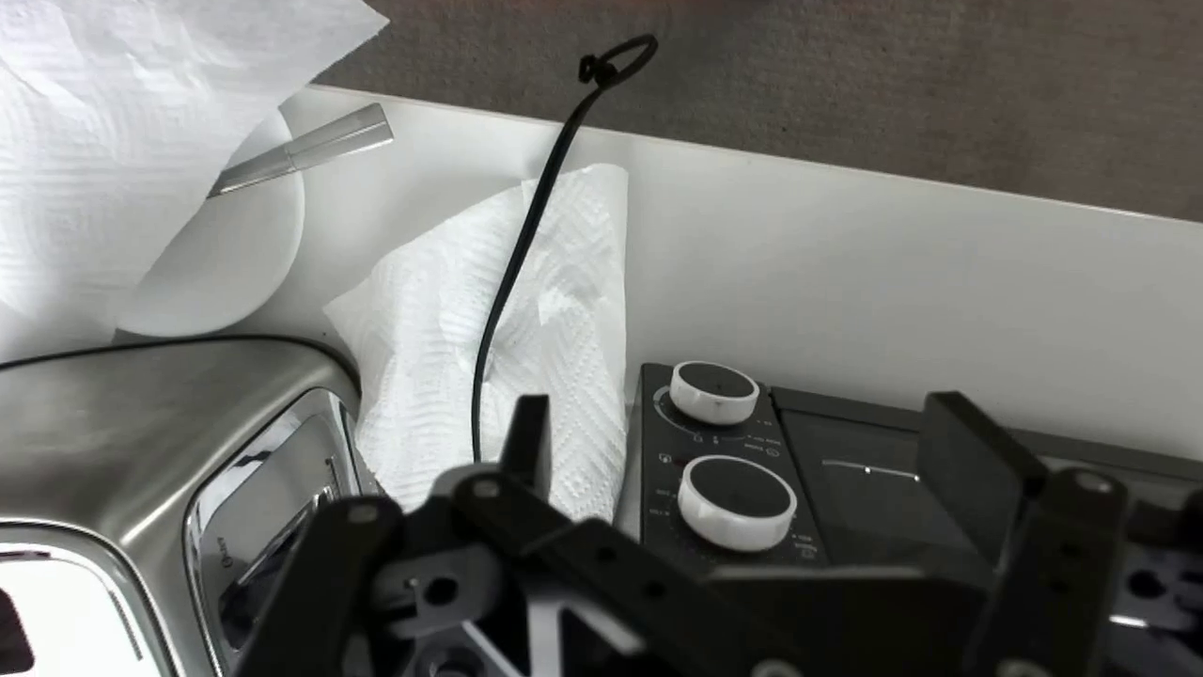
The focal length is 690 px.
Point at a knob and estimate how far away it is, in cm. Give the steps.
Position in the image: (737, 501)
Endpoints: (680, 487), (790, 519)
Size in pixels = √((790 - 680)² + (519 - 487)²) = 115 px
Physical size ≈ 3.9 cm
Depth = focal length · physical size / size in pixels = 690 · 3.9 / 115 = 23.4 cm
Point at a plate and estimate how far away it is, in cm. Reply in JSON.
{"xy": [219, 271], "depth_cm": 38.1}
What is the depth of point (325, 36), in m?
0.357
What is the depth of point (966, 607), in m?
0.089
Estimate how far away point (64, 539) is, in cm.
23.4
